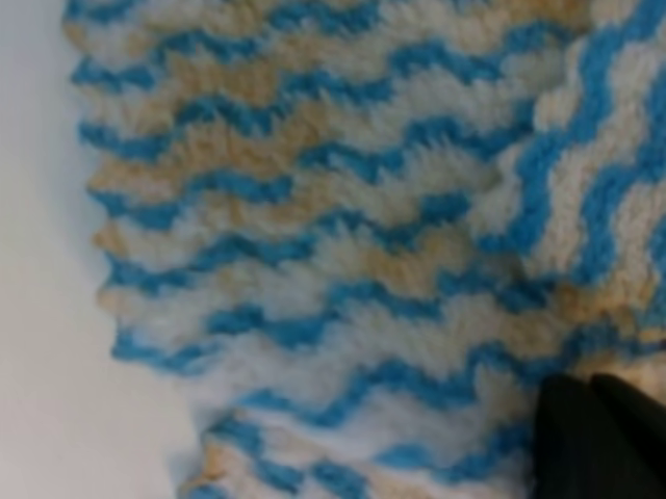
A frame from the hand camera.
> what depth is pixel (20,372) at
Approx. 12.6 centimetres.
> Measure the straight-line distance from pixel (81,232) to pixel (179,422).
Approx. 4.2 centimetres.
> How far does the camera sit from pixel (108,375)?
Approx. 12.5 centimetres.
